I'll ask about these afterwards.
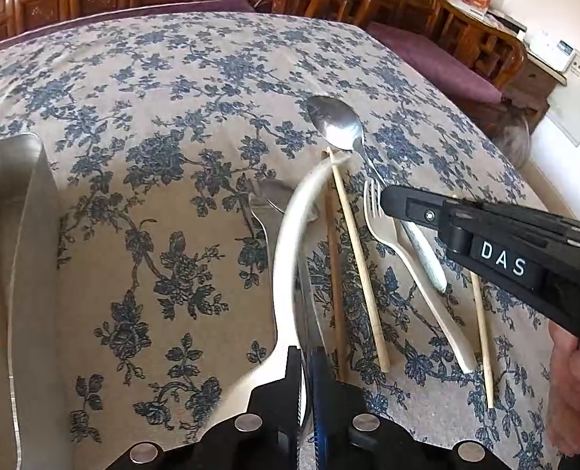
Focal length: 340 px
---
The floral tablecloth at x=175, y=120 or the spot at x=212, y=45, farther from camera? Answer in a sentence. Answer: That's the spot at x=212, y=45.
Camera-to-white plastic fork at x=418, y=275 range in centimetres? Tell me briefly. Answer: Close to 21.9 cm.
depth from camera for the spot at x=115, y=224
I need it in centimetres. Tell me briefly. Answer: 20.0 cm, roughly.
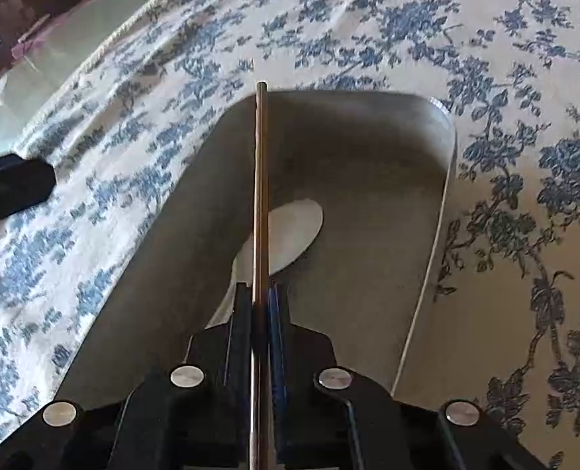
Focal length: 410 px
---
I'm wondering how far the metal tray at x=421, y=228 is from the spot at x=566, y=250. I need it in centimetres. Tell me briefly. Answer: Around 7.8 cm, point to point.
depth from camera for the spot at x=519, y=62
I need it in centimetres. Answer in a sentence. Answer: The depth is 24.6 cm.
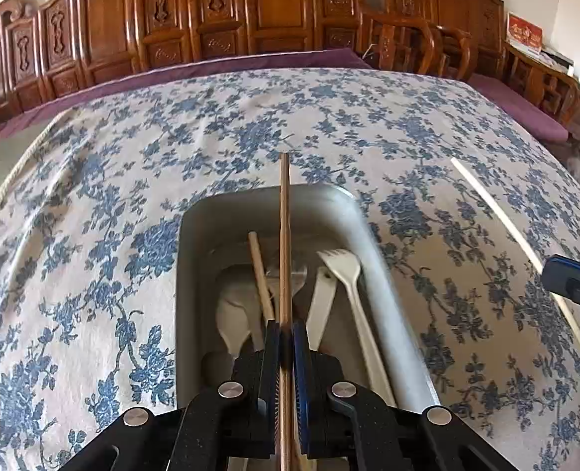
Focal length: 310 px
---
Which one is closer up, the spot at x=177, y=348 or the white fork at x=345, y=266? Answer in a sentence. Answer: The spot at x=177, y=348 sits closer.
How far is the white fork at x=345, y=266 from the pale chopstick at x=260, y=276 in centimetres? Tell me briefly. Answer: Just about 6.0 cm.
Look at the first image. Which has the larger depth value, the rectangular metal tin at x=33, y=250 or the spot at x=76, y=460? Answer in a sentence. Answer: That would be the rectangular metal tin at x=33, y=250.
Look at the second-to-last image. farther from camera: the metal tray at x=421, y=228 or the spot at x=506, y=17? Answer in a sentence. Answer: The spot at x=506, y=17 lies farther out.
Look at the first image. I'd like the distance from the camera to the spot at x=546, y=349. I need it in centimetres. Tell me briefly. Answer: Maybe 20.4 cm.
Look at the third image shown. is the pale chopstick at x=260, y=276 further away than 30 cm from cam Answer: no
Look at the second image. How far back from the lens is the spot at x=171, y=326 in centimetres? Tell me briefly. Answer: About 19.7 cm from the camera.
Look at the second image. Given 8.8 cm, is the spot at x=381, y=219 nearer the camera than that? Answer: no
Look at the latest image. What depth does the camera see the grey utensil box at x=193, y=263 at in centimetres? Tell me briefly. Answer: Maybe 20.1 cm.
